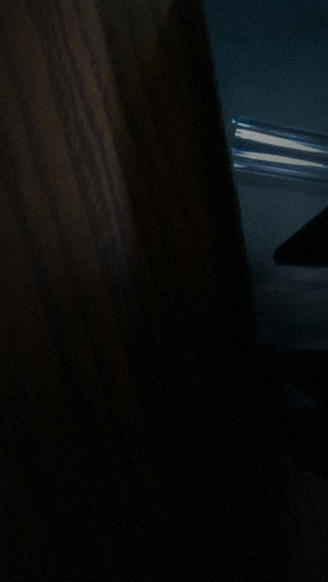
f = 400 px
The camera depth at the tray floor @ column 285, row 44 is 15.2 cm.
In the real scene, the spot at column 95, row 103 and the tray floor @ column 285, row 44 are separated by 7.3 cm, point to point.
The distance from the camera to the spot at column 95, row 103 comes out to 14.3 cm.
